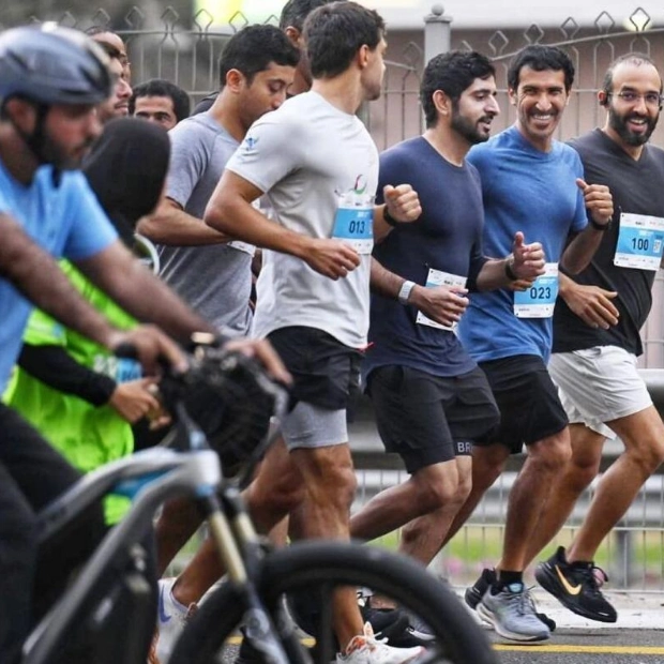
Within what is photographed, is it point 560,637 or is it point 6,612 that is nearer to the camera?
point 6,612

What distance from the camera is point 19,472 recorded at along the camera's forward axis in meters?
8.33

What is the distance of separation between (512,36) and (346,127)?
531cm

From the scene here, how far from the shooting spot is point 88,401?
9.23m

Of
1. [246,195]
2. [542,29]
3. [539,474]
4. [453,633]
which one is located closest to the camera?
[453,633]

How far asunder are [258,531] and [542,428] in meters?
1.80

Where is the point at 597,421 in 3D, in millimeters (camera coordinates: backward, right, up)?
(-15656, 965, -326)

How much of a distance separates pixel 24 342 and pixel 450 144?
4.70m

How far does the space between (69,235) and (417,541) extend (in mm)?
5213

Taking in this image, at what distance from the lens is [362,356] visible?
12.4 m

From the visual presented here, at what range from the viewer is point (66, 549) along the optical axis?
8227mm

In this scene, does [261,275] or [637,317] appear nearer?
[261,275]

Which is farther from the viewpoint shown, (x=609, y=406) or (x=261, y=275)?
(x=609, y=406)

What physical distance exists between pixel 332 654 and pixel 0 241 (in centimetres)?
141

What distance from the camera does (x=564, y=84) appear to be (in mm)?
15273

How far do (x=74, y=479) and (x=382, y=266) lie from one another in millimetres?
5161

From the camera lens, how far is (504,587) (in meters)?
14.8

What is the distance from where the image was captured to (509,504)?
1493 centimetres

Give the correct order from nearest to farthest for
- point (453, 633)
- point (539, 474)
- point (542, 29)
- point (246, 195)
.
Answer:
point (453, 633) → point (246, 195) → point (539, 474) → point (542, 29)

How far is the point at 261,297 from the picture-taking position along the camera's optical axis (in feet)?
41.1

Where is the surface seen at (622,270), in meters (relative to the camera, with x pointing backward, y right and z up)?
(-15.48, 1.05, 0.22)

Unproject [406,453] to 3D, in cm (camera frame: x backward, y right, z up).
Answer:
(-1327, 23, -37)

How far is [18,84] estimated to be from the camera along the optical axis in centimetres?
778
